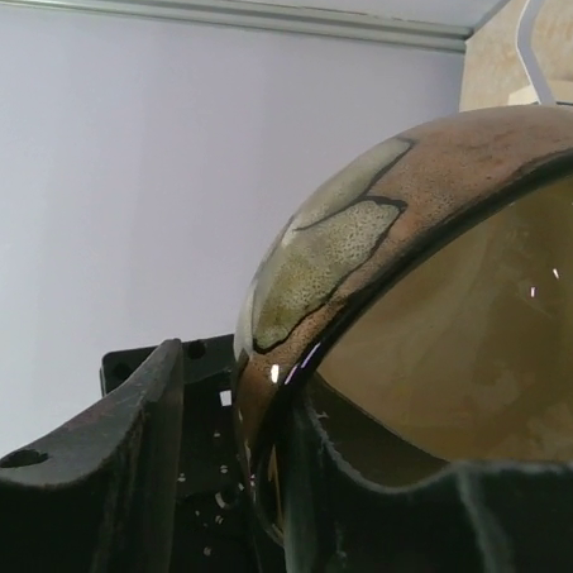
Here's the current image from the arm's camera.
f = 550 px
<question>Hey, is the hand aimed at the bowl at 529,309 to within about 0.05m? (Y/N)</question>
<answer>N</answer>
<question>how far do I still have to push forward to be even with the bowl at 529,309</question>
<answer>2.7cm</answer>
